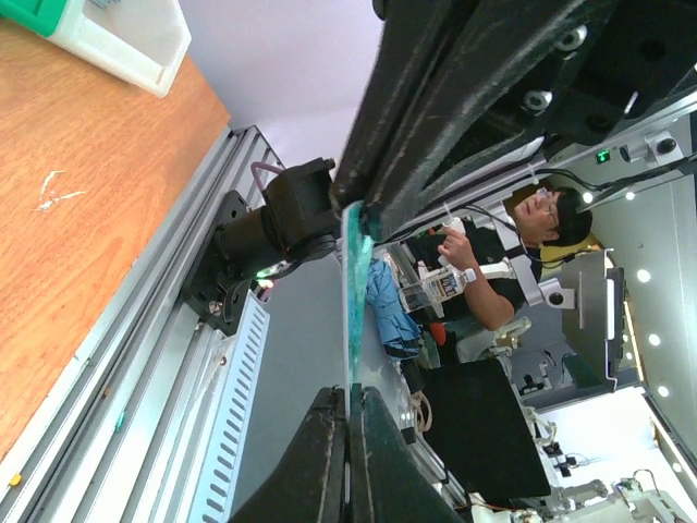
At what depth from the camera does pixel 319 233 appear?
393 millimetres

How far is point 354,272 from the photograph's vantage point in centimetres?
9.6

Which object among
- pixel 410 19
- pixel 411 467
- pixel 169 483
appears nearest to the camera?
pixel 411 467

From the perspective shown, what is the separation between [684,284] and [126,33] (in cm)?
480.5

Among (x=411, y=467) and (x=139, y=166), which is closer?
(x=411, y=467)

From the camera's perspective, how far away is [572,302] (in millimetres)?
751

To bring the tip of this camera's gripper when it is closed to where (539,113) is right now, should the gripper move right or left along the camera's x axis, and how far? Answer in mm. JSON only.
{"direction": "right", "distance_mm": 54}

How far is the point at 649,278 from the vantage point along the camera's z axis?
13.841 ft

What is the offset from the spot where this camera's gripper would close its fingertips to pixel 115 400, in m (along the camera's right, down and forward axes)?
(-0.155, 0.062, 0.189)

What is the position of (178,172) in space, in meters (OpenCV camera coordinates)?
(-0.179, -0.092, 0.456)

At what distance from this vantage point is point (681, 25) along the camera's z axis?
104 mm

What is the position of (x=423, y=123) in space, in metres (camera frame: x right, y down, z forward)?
(0.016, -0.028, 0.087)

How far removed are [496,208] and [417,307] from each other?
36.6cm

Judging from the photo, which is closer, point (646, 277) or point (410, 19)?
point (410, 19)

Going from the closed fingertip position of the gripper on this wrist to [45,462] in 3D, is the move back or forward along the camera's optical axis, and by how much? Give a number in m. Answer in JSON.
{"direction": "forward", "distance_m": 0.143}

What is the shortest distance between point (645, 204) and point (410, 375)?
14.254 ft

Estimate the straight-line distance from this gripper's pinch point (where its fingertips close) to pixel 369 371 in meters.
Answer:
0.64

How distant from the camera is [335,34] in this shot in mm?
618

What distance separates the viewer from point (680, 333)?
393.5 centimetres

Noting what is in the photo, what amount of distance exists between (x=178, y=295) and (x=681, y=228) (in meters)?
4.66

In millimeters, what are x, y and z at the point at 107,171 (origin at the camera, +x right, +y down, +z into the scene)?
(-202, -74, 359)

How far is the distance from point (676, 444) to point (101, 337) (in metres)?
4.53

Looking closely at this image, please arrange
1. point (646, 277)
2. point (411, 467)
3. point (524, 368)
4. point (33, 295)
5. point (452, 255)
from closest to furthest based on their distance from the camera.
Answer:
point (411, 467) < point (33, 295) < point (452, 255) < point (524, 368) < point (646, 277)

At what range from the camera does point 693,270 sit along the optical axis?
3.73m

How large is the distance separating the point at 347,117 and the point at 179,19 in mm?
325

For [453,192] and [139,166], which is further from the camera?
[453,192]

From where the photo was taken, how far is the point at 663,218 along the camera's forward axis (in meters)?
3.94
